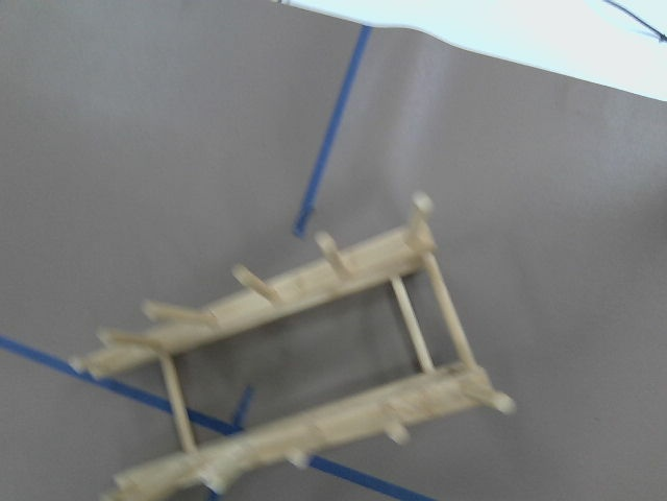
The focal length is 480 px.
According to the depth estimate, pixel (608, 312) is 41.3 centimeters from the camera.
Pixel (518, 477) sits 39.4 centimeters from the camera.
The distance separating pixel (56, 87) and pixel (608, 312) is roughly 56.9 centimeters.
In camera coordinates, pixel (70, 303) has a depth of 45.1 centimeters.
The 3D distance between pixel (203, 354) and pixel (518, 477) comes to 28.4 centimeters.
